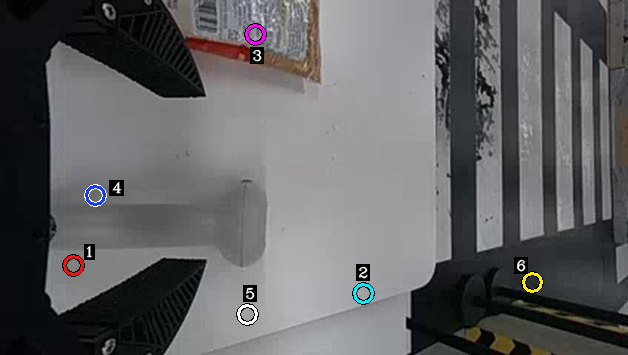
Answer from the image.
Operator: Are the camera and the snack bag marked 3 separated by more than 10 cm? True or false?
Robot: true
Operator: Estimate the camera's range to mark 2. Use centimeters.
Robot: 40.4
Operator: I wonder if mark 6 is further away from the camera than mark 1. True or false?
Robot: true
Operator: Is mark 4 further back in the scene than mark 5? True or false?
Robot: false
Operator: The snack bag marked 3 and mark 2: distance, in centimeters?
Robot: 31.9
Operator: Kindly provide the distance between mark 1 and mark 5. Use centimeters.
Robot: 14.9
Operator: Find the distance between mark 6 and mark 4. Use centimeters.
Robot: 334.1
